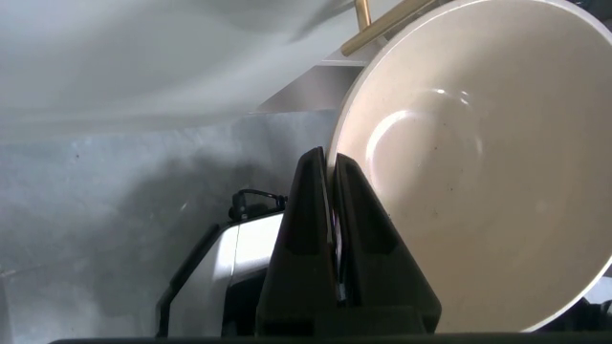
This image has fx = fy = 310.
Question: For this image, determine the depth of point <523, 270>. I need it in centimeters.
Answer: 16.6 cm

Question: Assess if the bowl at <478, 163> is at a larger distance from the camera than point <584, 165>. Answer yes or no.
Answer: Yes

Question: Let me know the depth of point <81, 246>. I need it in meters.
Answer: 0.597 m

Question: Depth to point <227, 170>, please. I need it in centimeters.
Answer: 73.4 cm

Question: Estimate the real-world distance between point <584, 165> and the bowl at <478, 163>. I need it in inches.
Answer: 1.9 in

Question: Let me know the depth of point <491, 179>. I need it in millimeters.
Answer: 184 mm

